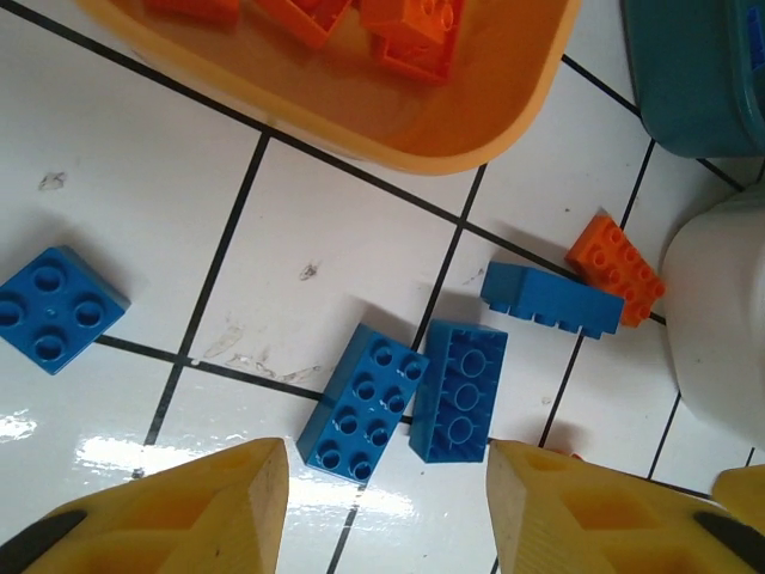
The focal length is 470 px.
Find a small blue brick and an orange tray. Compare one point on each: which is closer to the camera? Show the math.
Small blue brick: at (56, 304), depth ≈ 15.6 cm
Orange tray: at (332, 98), depth ≈ 19.6 cm
Compare the depths: 15.6 < 19.6
Closer to the camera: small blue brick
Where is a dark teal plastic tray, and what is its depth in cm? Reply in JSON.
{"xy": [697, 50], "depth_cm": 21.4}
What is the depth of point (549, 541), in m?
0.062
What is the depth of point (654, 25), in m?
0.232
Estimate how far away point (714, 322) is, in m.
0.251
